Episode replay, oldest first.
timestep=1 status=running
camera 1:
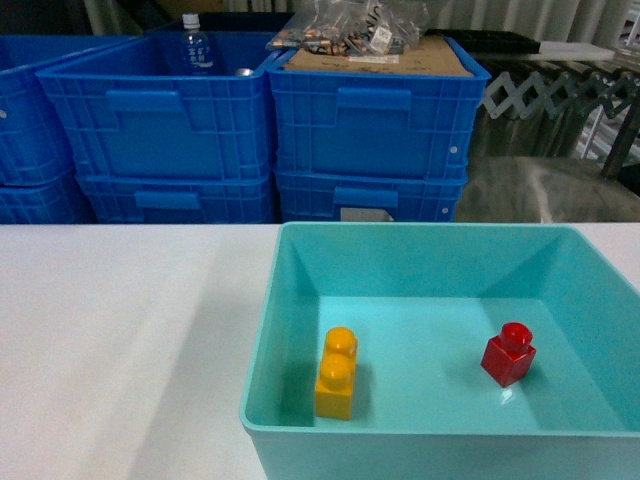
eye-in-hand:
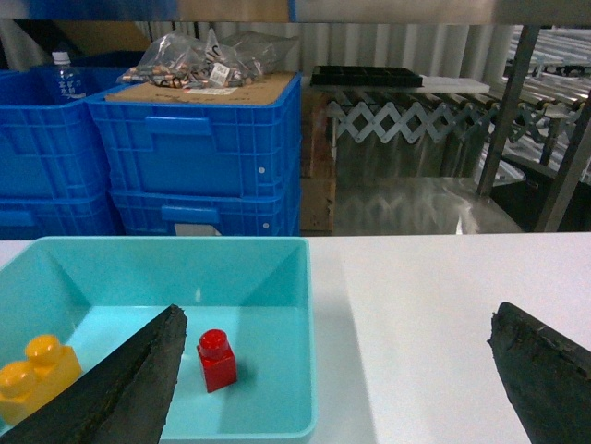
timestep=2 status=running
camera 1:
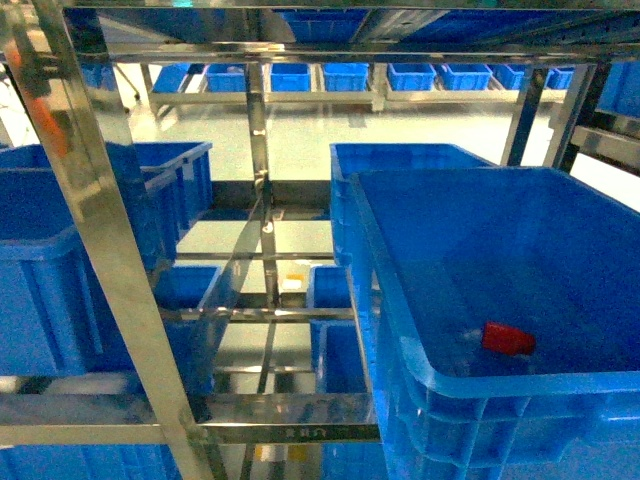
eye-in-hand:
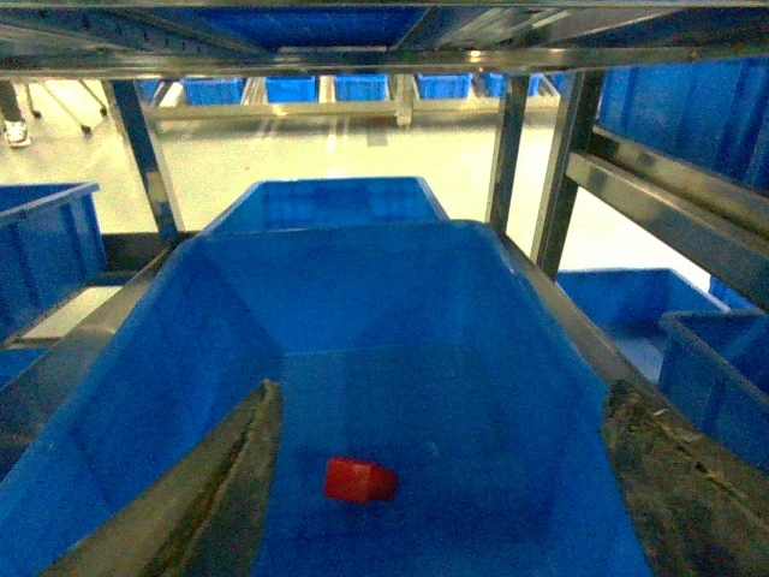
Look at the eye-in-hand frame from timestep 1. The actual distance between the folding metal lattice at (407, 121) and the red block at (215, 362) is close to 1396 mm.
